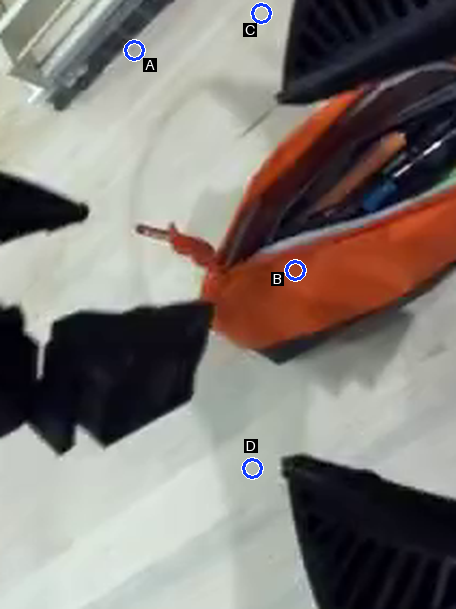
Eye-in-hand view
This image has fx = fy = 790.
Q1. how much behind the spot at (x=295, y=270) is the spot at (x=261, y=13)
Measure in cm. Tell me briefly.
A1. Looks like 11.1 centimetres.

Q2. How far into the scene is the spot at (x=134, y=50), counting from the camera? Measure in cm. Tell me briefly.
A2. 64.1 centimetres.

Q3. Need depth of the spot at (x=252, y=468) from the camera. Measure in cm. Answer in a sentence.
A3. The camera is 56.0 centimetres from the spot at (x=252, y=468).

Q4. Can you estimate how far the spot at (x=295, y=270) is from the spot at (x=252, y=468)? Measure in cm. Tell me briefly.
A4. Straight line: 16.6 centimetres.

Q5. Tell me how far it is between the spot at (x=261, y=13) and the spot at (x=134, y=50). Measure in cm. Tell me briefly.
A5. Just about 11.9 centimetres.

